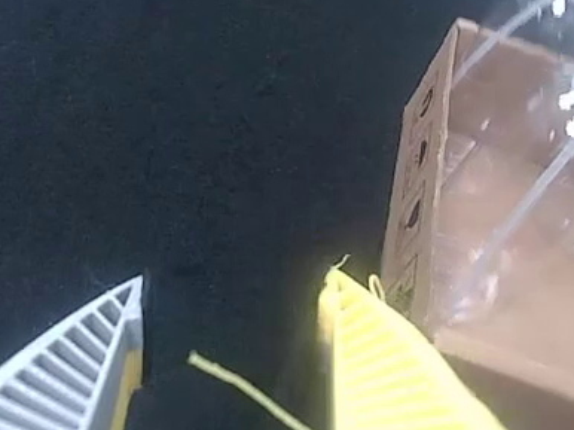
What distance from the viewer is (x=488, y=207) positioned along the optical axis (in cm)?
27.8

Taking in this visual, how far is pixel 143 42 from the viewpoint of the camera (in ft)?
0.94

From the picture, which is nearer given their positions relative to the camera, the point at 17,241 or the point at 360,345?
the point at 360,345

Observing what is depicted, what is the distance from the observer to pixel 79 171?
23.9 centimetres

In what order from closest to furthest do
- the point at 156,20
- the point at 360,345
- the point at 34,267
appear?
1. the point at 360,345
2. the point at 34,267
3. the point at 156,20

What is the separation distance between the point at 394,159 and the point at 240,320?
104mm

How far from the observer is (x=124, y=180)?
24.2cm

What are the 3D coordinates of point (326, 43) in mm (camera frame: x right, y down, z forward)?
(19, -81, 321)

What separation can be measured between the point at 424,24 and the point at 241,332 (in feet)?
0.68

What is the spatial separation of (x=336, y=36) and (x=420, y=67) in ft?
0.14

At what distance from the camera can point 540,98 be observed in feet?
0.63

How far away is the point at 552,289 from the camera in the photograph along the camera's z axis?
265 mm

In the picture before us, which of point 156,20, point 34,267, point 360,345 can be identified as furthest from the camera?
point 156,20

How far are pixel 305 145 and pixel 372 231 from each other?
4.6 cm

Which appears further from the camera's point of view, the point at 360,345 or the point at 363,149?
the point at 363,149

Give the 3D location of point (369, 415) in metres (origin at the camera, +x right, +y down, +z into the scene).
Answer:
(0.011, 0.027, 0.097)

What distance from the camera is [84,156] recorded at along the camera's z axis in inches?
9.57

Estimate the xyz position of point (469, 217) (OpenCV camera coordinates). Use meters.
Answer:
(0.070, 0.001, 0.271)

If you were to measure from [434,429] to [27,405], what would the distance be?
55 millimetres

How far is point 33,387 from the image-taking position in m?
0.10

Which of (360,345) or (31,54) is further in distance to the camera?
(31,54)

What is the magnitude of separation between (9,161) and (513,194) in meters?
0.20

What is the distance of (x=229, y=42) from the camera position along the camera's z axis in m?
0.30
